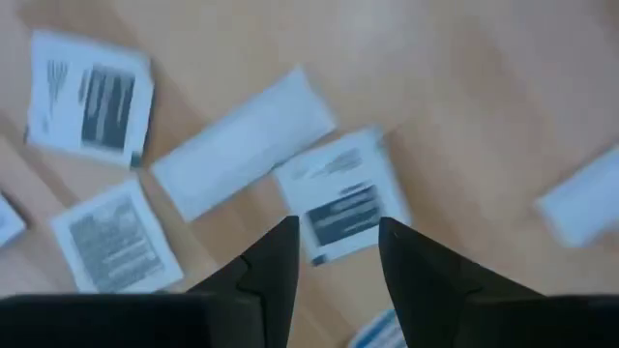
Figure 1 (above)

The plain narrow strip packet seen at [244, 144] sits 6 cm from the gripper's fingertips.
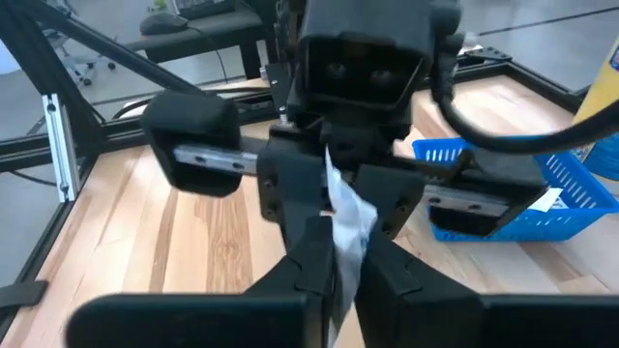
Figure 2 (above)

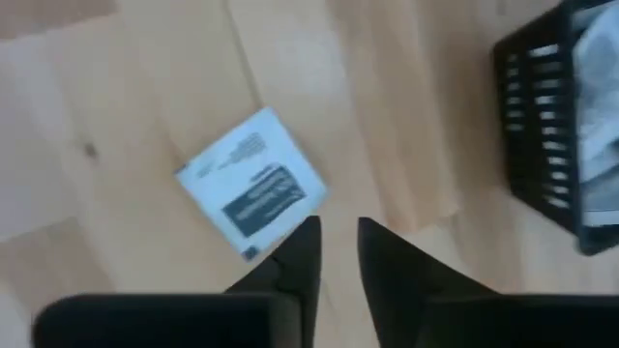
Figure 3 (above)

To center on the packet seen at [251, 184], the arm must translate left.
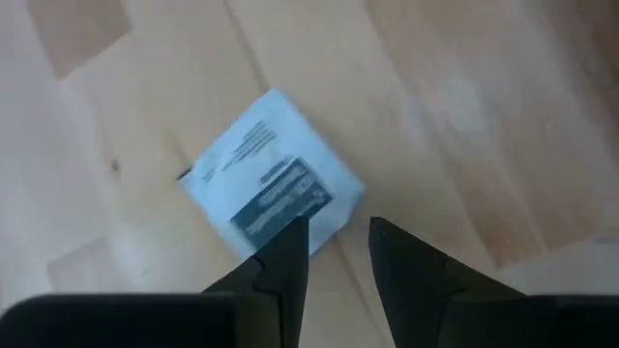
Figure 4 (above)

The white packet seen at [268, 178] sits 3 cm from the gripper's fingertips.
